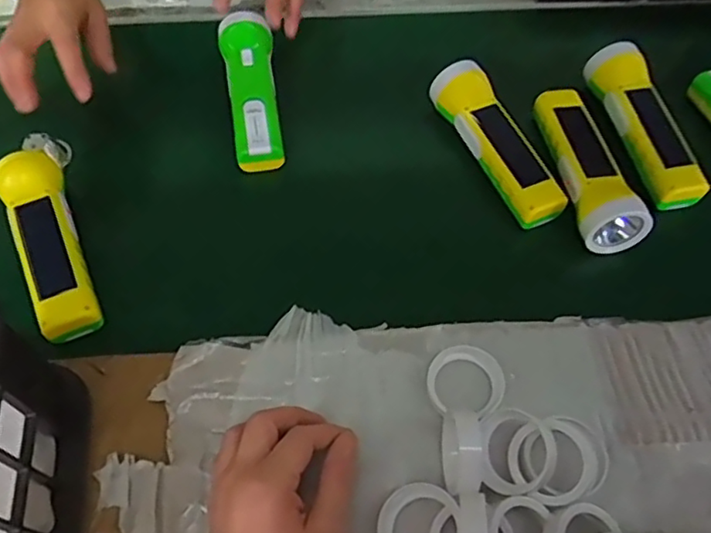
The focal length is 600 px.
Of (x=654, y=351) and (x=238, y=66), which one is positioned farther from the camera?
(x=238, y=66)

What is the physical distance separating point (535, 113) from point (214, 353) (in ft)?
1.151

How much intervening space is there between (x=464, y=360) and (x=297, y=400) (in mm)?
123

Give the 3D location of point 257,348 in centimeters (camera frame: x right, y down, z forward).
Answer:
(-7.3, 6.1, 44.7)

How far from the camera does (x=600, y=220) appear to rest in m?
0.471

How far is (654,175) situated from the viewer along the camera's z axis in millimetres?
498

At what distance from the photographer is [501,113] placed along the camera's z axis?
53.0 centimetres

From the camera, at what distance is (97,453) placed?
410 millimetres

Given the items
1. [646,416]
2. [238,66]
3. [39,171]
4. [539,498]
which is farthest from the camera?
[238,66]

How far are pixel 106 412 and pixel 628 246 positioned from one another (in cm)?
41.6

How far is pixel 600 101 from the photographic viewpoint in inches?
20.89

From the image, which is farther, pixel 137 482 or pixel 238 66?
pixel 238 66

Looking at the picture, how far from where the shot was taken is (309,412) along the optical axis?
1.324 feet

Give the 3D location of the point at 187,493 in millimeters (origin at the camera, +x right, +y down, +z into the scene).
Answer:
(-110, 148, 393)

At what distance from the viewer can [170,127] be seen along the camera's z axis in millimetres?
671

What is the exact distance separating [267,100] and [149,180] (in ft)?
0.785

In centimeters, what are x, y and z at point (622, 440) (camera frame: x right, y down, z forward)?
(17.8, 11.6, 40.2)

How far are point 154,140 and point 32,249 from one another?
0.258 metres

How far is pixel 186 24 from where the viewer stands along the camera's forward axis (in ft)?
1.958

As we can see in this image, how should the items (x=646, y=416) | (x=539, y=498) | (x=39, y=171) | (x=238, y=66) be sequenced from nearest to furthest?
(x=539, y=498)
(x=646, y=416)
(x=39, y=171)
(x=238, y=66)

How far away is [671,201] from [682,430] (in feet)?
0.629

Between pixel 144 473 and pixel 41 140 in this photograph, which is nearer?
pixel 144 473

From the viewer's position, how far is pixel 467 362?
1.430 ft
